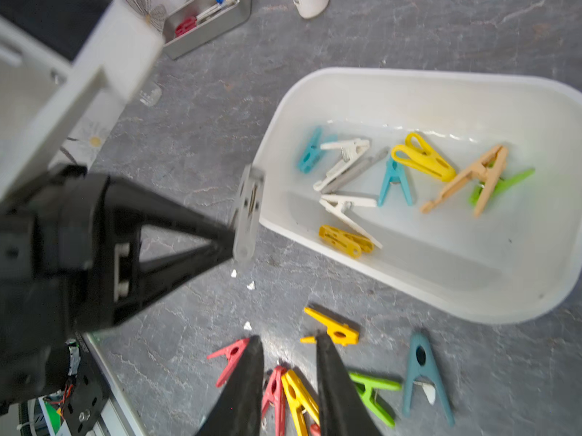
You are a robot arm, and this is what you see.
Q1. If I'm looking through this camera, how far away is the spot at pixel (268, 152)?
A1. approximately 259mm

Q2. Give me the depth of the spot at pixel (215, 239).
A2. approximately 155mm

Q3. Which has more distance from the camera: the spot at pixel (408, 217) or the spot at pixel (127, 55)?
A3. the spot at pixel (408, 217)

